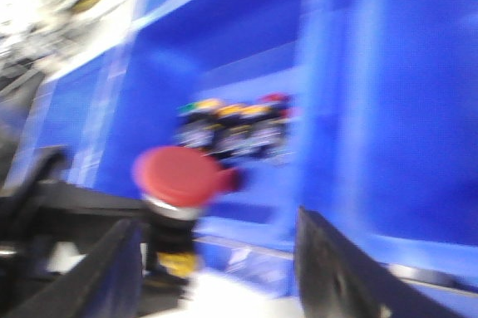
Moving forward 41 millimetres along where it's aimed, does the hand stay short of the red button?
yes

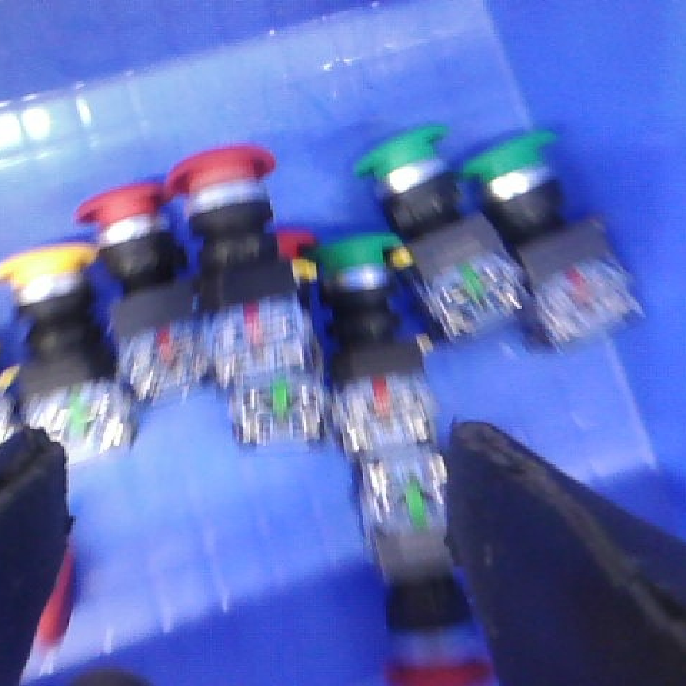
Moving forward 55 millimetres along where it's aimed, does the hand stay short of the red button at (x=233, y=163)?
yes

